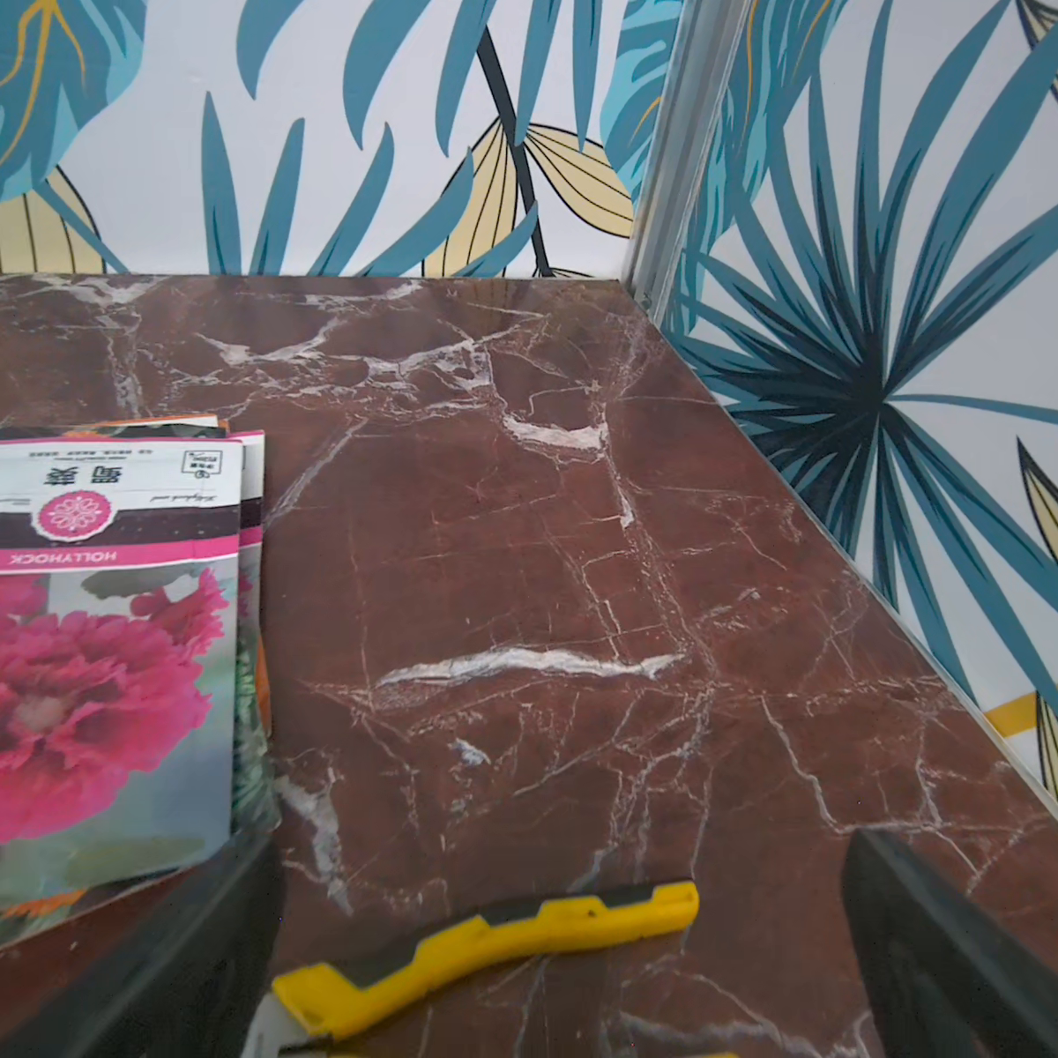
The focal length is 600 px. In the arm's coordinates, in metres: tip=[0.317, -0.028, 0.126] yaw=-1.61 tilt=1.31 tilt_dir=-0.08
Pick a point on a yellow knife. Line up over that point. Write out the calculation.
Yellow knife: at (490, 943)
Spot straight below the gripper: (500, 1022)
Gap right in the picture ≈ -0.006 m
Gap up in the picture ≈ 0.014 m
Picture right, in the arm's axes = (cos(yaw), sin(yaw)) = (cos(-1.61), sin(-1.61)) = (-0.039, -0.999)
Picture up, in the arm's axes = (-sin(yaw), cos(yaw)) = (0.999, -0.039)
Move = gap right × picture right + gap up × picture up = -0.006 × (-0.039, -0.999) + 0.014 × (0.999, -0.039) = (0.014, 0.005) m
New position = tip + move = (0.317, -0.028) + (0.014, 0.005) = (0.331, -0.023) m
Distance to move = √(0.014² + 0.005²) = 0.015 m
Lined up before moving (within 0.02 m)? 0.015 < 0.02, so yes
